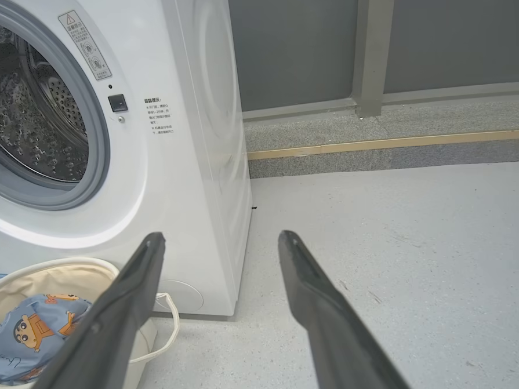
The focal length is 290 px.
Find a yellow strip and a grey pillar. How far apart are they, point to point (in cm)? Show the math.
Yellow strip: at (492, 136), depth ≈ 90.2 cm
Grey pillar: at (371, 95), depth ≈ 108.8 cm
Offset across the image ≈ 36.6 cm
Depth offset = 108.8 - 90.2 = 18.6 cm
Total distance = √(offset across the image² + depth offset²) = √(36.6² + 18.6²) = 41.1 cm
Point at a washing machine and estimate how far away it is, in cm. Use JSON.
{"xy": [15, 169], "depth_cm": 57.2}
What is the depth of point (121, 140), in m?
0.43
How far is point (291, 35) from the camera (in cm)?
110.8
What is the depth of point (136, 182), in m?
0.47
